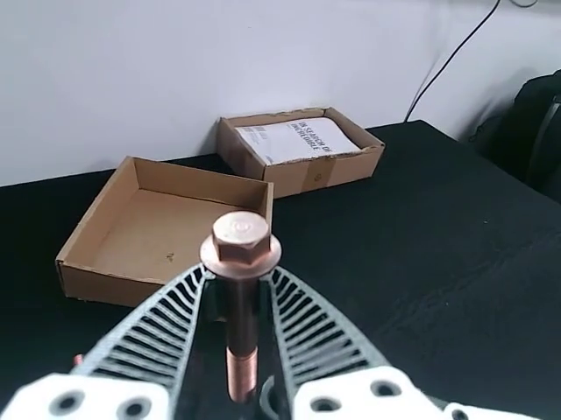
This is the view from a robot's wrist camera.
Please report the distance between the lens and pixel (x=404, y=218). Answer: 20.2 inches
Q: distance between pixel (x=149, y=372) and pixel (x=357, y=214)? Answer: 17.0 inches
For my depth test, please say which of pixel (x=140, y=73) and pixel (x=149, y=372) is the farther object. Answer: pixel (x=140, y=73)
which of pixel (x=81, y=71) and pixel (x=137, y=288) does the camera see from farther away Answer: pixel (x=81, y=71)
